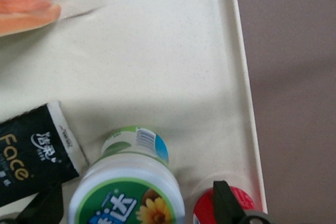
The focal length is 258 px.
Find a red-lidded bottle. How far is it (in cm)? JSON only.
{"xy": [206, 218], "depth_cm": 17.8}
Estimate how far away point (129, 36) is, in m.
0.185
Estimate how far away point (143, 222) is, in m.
0.114
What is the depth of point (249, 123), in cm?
19.7
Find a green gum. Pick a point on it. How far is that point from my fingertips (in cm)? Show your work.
Where the fingertips would meet: at (140, 183), depth ~ 15.5 cm
Green gum: at (130, 205), depth ~ 11.3 cm
Ahead = object depth - fingertip depth = 11.3 - 15.5 = -4.2 cm
Right of the fingertips ~ -0.2 cm
Down from the fingertips ~ -0.5 cm
Distance = sqrt(ahead**2 + right**2 + down**2) = sqrt((-4.2)**2 + (-0.2)**2 + (-0.5)**2) = 4.2 cm
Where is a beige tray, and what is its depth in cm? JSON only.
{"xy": [160, 49], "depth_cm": 18.7}
